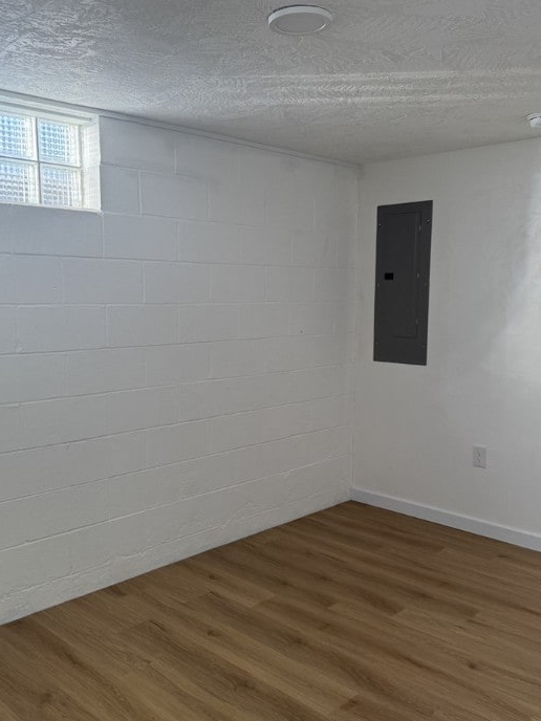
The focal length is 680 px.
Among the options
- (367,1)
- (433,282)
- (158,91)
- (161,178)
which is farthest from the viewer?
(433,282)

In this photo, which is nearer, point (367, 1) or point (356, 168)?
point (367, 1)

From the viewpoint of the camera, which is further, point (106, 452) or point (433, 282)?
point (433, 282)

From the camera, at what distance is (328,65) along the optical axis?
2460mm

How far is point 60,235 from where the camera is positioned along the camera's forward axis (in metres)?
3.07

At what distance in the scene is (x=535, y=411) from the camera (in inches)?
149

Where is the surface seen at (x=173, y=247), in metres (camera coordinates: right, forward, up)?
(-0.50, 3.51, 0.58)

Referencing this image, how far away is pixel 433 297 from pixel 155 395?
1.84m

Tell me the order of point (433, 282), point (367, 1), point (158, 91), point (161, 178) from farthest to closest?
point (433, 282), point (161, 178), point (158, 91), point (367, 1)

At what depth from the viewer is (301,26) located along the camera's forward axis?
207cm

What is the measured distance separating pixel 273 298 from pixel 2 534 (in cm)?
197

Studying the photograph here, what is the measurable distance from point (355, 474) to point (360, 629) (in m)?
1.80

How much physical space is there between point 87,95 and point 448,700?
9.19ft

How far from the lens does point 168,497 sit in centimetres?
358

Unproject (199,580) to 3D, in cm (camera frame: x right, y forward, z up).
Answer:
(-36, 342, -111)

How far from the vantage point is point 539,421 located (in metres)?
3.76

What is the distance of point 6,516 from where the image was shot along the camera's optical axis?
9.68ft

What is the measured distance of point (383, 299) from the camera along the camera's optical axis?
4.43m

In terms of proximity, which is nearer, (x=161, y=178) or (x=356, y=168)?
(x=161, y=178)

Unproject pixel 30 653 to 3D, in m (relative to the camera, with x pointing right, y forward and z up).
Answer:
(-0.97, 2.73, -1.19)

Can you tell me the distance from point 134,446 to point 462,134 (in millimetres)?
2359

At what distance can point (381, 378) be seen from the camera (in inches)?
177

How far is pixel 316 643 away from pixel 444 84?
234 cm
